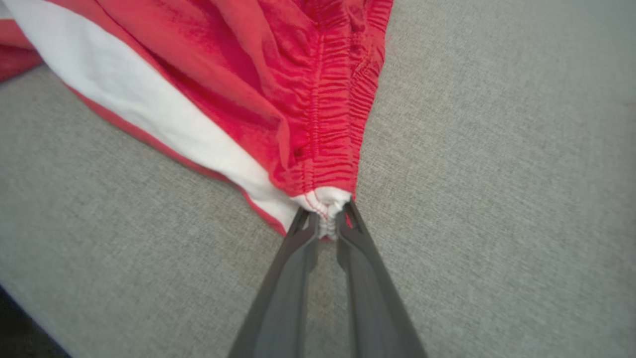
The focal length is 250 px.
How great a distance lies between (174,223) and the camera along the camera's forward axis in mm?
110

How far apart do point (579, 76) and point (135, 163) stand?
0.937ft

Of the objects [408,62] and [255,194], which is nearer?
[255,194]

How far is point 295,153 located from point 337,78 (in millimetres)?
43

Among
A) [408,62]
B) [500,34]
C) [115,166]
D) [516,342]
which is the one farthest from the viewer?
[500,34]

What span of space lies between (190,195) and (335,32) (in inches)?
4.21

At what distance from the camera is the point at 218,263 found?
0.105 meters

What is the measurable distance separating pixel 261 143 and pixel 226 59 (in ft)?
0.154

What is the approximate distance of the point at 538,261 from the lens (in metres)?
0.108

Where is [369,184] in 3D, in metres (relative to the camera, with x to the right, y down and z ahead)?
(0.026, 0.003, 0.117)

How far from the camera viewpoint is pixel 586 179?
0.417 ft

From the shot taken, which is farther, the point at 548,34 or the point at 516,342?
the point at 548,34

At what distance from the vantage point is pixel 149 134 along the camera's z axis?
113 millimetres

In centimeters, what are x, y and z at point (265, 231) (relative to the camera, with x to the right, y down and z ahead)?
(-2.2, 2.3, 10.9)

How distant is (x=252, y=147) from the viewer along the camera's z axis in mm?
108

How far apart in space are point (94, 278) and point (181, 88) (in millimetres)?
93

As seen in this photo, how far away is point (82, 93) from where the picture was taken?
0.115 m

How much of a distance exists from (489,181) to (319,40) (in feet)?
0.367

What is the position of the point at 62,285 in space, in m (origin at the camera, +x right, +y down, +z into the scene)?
(-0.114, 0.048, 0.105)

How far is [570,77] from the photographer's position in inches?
6.35

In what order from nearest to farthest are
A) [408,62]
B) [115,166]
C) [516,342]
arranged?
[516,342]
[115,166]
[408,62]

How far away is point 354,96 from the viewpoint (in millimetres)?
124

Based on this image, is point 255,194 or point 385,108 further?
point 385,108
